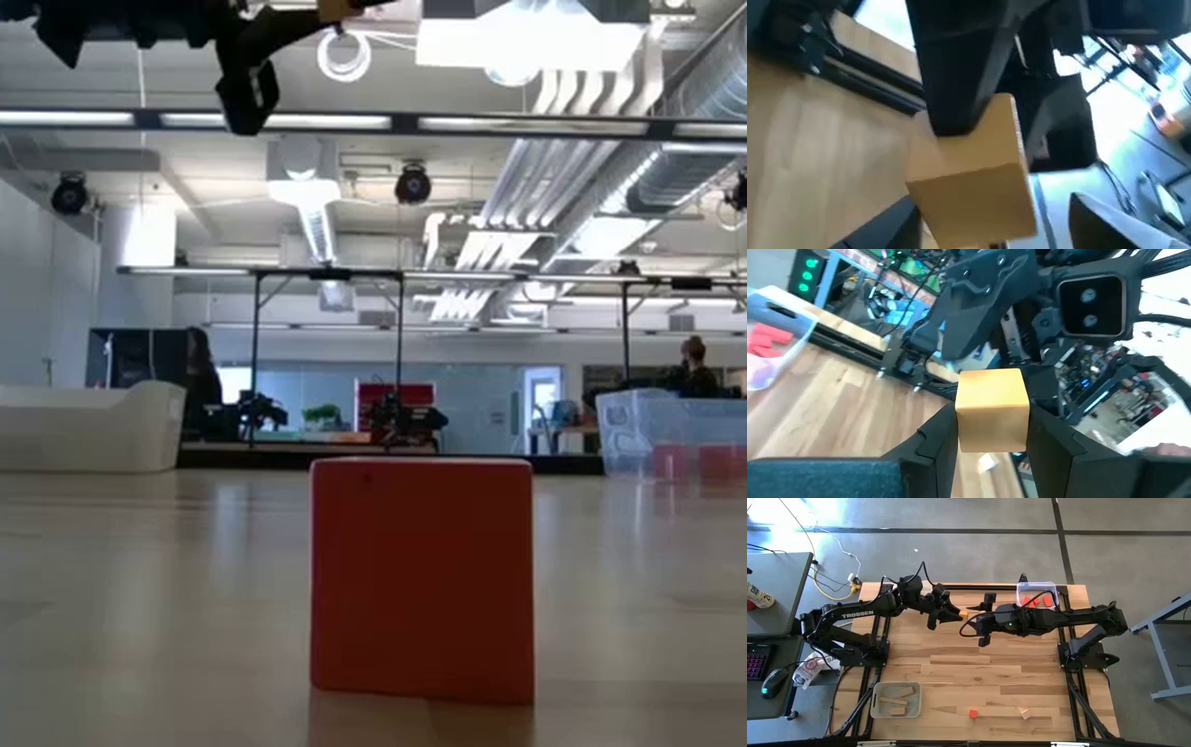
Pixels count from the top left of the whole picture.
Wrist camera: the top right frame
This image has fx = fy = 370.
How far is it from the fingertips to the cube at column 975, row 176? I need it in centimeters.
1.9 cm
